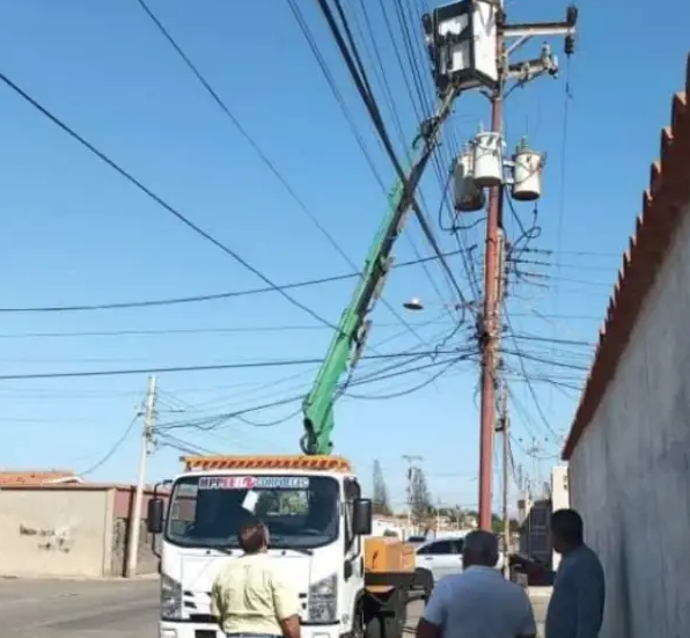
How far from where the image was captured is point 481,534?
5.27 metres

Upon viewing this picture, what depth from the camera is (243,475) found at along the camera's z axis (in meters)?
11.7

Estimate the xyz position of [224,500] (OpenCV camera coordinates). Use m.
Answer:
(-1.32, 1.98, 11.62)

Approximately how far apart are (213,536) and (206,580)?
1.66ft

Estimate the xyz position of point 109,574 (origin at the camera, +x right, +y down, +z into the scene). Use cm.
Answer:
(-932, 1012, 4214)

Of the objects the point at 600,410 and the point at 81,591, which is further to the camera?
the point at 81,591

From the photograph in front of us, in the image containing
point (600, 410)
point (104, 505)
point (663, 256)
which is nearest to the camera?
point (663, 256)

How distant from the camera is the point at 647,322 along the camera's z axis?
6.01 metres

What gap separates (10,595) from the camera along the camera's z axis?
2802cm

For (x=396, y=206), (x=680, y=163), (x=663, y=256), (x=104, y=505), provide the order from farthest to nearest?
(x=104, y=505)
(x=396, y=206)
(x=663, y=256)
(x=680, y=163)

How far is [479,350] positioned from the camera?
70.5ft

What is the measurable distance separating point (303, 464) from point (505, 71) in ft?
35.5

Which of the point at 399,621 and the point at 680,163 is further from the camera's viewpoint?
the point at 399,621

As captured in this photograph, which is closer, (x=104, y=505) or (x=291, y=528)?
(x=291, y=528)

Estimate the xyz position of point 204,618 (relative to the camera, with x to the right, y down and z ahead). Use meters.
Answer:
(-1.45, 3.08, 10.97)

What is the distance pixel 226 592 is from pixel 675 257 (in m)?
3.25

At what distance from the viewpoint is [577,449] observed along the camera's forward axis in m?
13.5

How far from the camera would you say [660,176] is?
4518 mm

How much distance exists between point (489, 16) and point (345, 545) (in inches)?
330

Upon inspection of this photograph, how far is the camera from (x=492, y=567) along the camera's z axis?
5236 mm

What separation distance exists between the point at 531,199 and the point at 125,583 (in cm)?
2492

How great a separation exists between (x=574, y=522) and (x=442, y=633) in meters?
1.76

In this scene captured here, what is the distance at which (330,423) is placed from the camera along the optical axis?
1733cm
